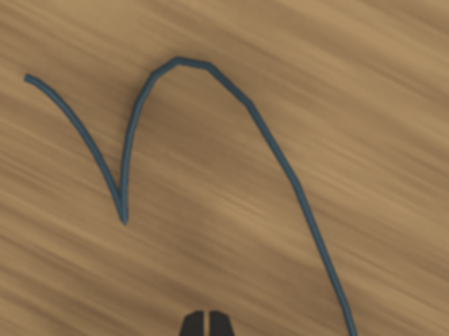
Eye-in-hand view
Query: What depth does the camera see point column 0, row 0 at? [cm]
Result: 20.7 centimeters.
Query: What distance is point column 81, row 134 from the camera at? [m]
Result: Maybe 0.218 meters.
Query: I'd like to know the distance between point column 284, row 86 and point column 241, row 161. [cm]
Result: roughly 3.1 centimeters
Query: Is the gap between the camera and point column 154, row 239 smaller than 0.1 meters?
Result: No
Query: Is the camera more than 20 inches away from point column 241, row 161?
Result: No
